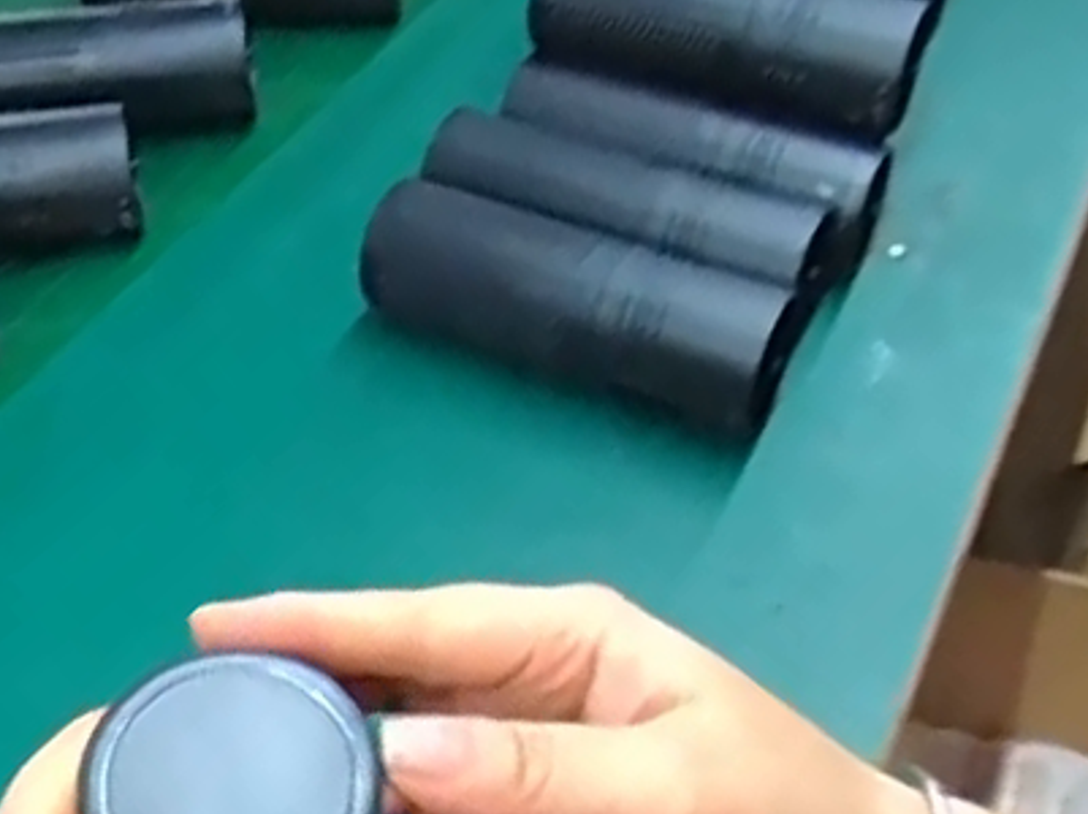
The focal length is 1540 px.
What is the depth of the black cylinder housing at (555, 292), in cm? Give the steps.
Endpoints: (363, 238), (782, 371)
True span ≈ 16.7 cm
Span in pixels = √((782 - 363)² + (371 - 238)²) = 440 px
Distance from the camera = focal length · true span / span in pixels = 1540 · 16.7 / 440 = 58.5 cm
